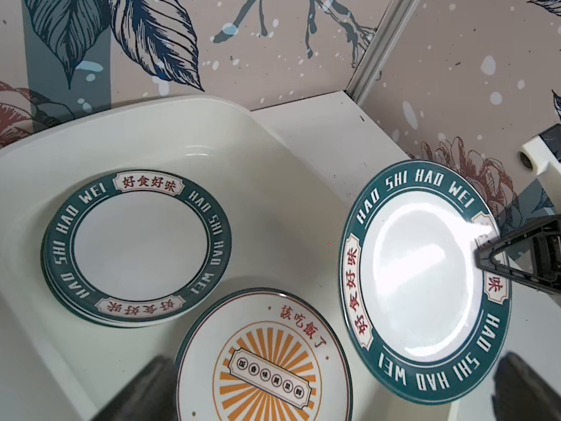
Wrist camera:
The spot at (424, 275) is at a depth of 0.32 m.
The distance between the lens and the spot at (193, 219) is 0.49 m.
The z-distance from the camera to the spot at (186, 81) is 0.57 m.
